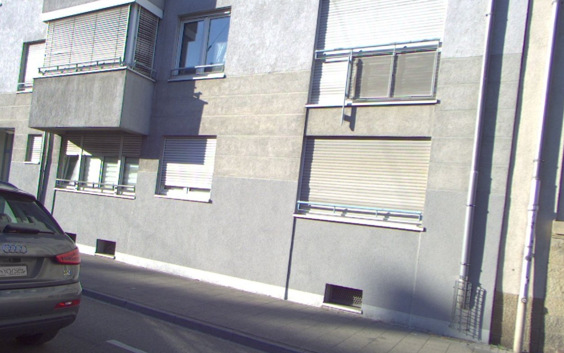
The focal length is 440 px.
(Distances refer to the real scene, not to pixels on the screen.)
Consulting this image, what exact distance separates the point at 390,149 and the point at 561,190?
8.36 ft

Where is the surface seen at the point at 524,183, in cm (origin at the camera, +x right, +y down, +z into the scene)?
(356, 11, 682)

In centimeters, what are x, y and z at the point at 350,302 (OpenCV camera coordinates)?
(123, 219, 795)

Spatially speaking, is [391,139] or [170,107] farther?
[170,107]

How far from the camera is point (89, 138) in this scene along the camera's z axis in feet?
38.3

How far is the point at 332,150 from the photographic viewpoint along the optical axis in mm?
8376

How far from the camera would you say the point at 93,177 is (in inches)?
454

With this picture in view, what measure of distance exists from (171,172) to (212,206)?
58.9 inches

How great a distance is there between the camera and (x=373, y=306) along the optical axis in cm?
744

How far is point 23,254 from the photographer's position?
3.01 m

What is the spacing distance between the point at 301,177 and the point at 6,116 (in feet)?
34.0

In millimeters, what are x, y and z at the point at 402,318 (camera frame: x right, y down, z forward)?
(1960, 2222, 7201)

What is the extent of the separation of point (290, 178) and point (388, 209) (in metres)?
1.93

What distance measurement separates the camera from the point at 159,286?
811cm

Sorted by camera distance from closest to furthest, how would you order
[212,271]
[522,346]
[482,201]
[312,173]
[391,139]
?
[522,346], [482,201], [391,139], [312,173], [212,271]

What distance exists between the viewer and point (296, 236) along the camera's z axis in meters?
8.34

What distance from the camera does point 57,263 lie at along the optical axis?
3203mm

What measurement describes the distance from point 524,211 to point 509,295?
3.98 feet

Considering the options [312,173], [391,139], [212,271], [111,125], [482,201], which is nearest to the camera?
[482,201]

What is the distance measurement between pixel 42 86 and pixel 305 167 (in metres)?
7.40

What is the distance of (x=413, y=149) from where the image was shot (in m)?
7.70

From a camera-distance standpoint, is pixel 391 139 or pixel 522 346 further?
pixel 391 139

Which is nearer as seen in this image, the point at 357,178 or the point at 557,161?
the point at 557,161
